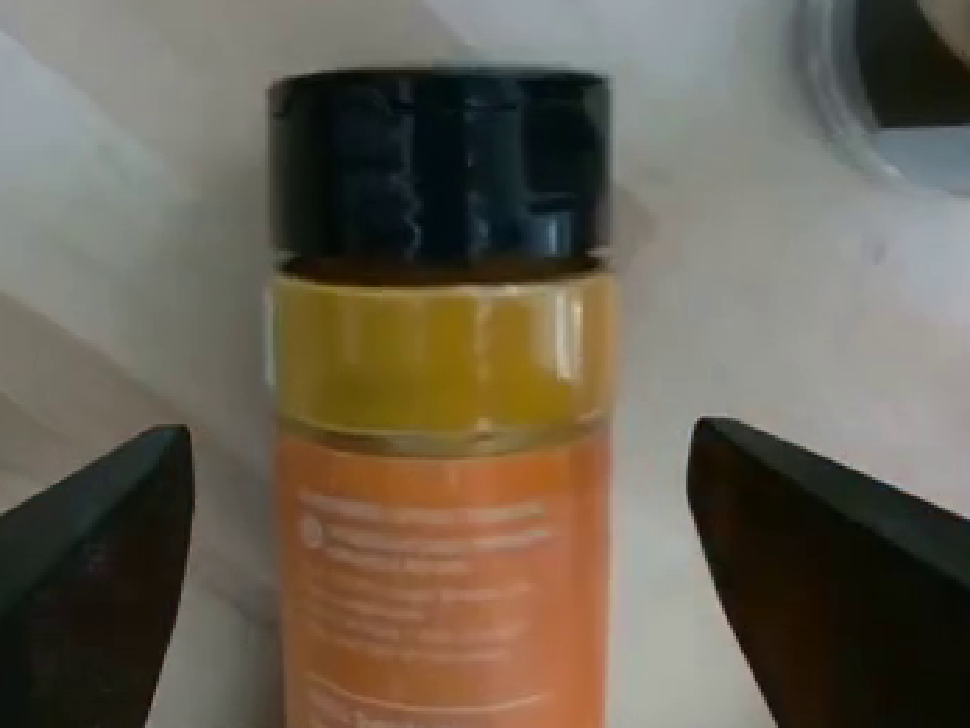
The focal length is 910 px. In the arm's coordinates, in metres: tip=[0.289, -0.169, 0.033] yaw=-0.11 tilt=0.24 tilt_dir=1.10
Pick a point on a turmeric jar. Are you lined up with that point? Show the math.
Turmeric jar: pixel (441, 165)
Spot straight below the gripper: (464, 470)
Error right in the image ≈ -0.003 m
Error up in the image ≈ 0.036 m
Image right, in the arm's axes = (cos(yaw), sin(yaw)) = (cos(-0.11), sin(-0.11)) = (0.994, -0.110)
Image up, in the arm's axes = (-sin(yaw), cos(yaw)) = (0.110, 0.994)
Move = error right × image right + error up × image up = -0.003 × (0.994, -0.110) + 0.036 × (0.110, 0.994) = (0.001, 0.036) m
New position = tip + move = (0.289, -0.169) + (0.001, 0.036) = (0.290, -0.133) m
Distance to move = √(0.001² + 0.036²) = 0.036 m
Lined up (within 0.02 m)? 0.036 ≥ 0.02, so no
